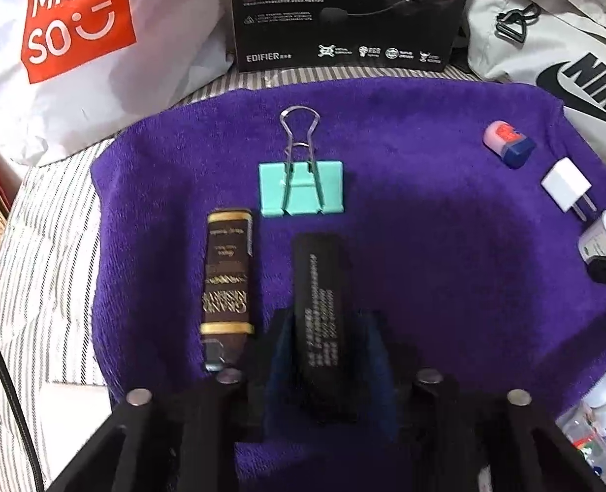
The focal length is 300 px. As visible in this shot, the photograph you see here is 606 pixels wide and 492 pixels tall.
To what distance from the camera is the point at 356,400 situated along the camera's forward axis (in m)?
0.106

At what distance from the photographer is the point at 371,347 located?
9.4cm

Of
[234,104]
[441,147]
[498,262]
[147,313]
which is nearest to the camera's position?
[147,313]

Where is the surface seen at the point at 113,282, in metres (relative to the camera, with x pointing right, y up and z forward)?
(-0.079, -0.015, 0.107)

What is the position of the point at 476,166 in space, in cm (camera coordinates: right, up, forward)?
(11.6, 5.4, 17.5)

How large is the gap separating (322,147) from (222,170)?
0.062m

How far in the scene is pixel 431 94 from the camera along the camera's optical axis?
7.00 inches

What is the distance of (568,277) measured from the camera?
13.3cm

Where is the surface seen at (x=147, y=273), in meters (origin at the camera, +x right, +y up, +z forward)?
(-0.070, -0.012, 0.123)

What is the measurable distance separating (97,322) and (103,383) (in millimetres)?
51

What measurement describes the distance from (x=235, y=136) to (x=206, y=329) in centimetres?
11.1

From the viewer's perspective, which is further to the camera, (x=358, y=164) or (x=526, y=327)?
(x=358, y=164)

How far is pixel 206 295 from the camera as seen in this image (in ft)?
0.411

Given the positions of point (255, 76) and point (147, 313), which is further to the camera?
point (255, 76)

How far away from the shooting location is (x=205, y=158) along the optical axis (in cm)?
16.5

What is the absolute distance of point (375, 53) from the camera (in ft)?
0.773

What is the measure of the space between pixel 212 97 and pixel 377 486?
21.5 centimetres

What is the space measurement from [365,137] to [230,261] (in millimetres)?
116

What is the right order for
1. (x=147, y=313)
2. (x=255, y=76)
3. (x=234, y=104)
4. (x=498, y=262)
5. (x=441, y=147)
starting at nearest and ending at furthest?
(x=147, y=313) → (x=498, y=262) → (x=234, y=104) → (x=441, y=147) → (x=255, y=76)

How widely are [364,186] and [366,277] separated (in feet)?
0.181

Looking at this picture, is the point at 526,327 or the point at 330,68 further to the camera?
the point at 330,68

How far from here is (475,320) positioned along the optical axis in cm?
12.5

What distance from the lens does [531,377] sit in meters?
0.107
